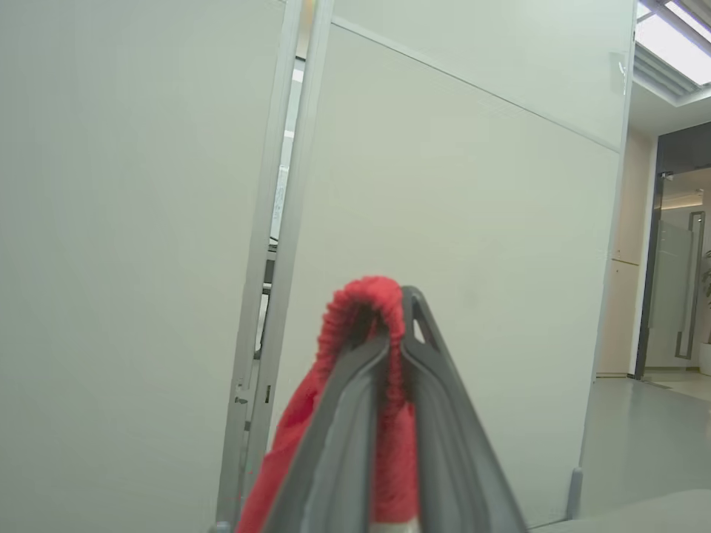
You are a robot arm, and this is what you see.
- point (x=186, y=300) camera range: 67.2 centimetres
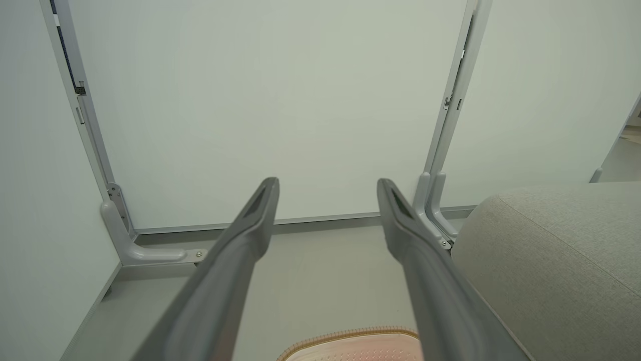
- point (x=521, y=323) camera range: 45.2 centimetres
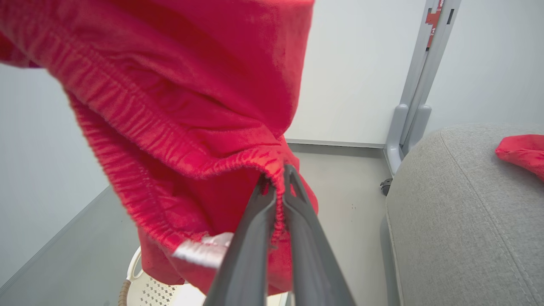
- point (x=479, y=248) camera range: 21.9 centimetres
